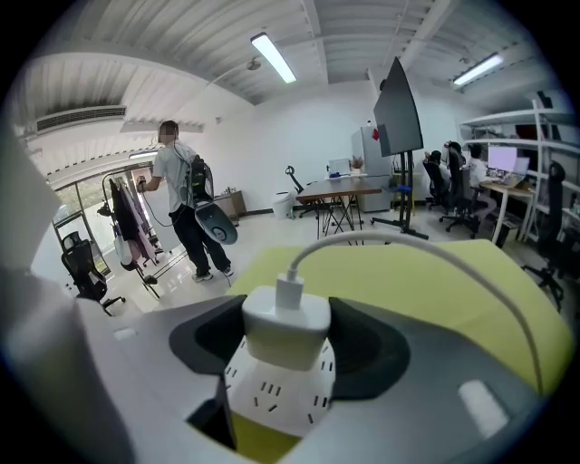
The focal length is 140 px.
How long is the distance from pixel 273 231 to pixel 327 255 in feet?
7.33

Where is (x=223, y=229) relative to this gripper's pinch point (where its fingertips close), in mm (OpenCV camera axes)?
(-640, -61, 1174)

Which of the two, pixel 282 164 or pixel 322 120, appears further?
pixel 282 164

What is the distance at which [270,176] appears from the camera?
3.15 meters

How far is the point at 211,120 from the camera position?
9.091ft

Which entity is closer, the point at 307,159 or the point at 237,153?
the point at 307,159

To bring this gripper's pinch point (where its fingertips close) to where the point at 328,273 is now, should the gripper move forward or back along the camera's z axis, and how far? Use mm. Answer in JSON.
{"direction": "forward", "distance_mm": 119}

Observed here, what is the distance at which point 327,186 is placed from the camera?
1.21 m

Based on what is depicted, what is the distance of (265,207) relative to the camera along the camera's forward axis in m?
3.52

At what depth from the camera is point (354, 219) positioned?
2125mm

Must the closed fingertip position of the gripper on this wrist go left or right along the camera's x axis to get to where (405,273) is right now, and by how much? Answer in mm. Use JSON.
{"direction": "right", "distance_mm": 198}

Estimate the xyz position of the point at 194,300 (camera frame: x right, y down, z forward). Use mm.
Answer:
(-1018, 755, 1213)

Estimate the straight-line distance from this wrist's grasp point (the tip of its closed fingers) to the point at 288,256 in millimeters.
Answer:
194

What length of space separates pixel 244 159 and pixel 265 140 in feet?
2.38

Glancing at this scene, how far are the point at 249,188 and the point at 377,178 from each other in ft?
9.60

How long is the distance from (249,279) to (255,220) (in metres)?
3.17

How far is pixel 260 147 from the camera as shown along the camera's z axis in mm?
2909

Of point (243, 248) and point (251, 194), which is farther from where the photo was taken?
point (251, 194)

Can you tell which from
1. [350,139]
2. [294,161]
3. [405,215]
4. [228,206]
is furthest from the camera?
[228,206]

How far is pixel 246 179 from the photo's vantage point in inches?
132.57

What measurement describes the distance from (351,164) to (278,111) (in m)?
2.12

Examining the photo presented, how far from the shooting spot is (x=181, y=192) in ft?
3.12

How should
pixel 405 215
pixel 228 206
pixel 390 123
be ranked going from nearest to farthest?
pixel 390 123 < pixel 405 215 < pixel 228 206

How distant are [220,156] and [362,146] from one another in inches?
136.39

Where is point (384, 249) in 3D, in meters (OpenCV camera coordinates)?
(0.195, 0.039, 0.244)

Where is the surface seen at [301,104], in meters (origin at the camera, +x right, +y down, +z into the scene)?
(0.265, -2.650, 2.271)

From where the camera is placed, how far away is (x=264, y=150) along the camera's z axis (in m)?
2.93
